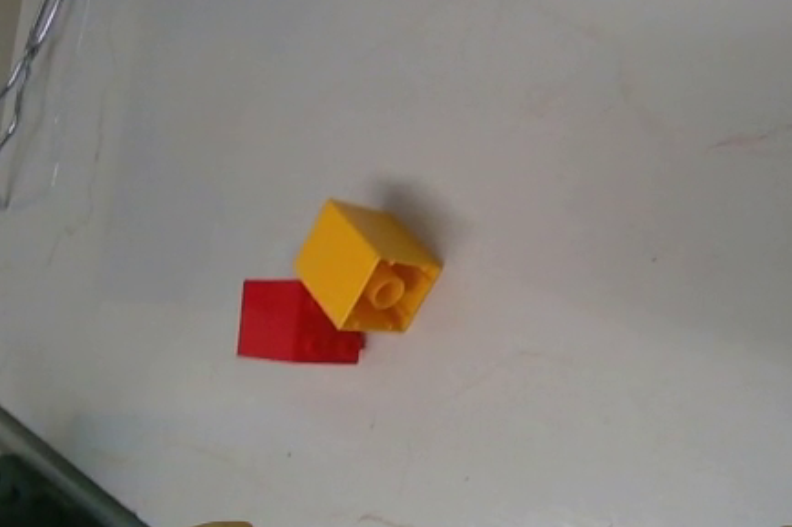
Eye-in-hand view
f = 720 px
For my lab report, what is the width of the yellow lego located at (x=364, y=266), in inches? It measures about 1.9 inches.
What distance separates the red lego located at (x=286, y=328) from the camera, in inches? Looks like 10.6 inches.
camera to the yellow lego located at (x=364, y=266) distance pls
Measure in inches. Close to 9.6 inches.
